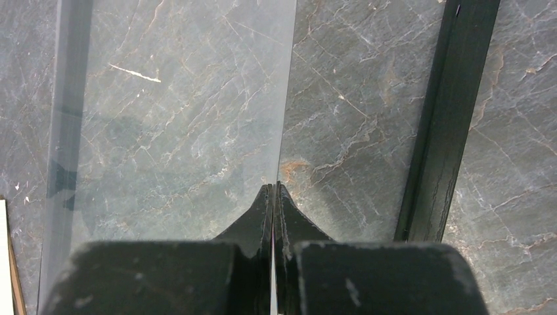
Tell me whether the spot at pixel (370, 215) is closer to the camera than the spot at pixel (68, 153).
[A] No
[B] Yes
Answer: B
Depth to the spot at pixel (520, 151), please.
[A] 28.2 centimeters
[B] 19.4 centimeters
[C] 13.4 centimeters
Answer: C
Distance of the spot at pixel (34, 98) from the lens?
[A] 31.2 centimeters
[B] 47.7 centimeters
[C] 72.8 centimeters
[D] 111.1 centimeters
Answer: A
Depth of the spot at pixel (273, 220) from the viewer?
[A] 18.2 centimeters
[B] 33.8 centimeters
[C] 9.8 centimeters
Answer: C
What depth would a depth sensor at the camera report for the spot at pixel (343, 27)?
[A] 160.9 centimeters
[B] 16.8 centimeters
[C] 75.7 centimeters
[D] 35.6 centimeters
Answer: B
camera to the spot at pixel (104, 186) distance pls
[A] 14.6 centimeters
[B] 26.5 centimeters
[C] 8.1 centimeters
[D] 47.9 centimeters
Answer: B
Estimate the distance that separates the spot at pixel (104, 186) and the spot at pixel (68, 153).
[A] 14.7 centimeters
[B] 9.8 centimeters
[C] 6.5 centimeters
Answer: C
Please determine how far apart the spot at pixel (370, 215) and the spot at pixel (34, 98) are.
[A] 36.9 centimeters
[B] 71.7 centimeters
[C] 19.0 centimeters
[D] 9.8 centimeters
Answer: A
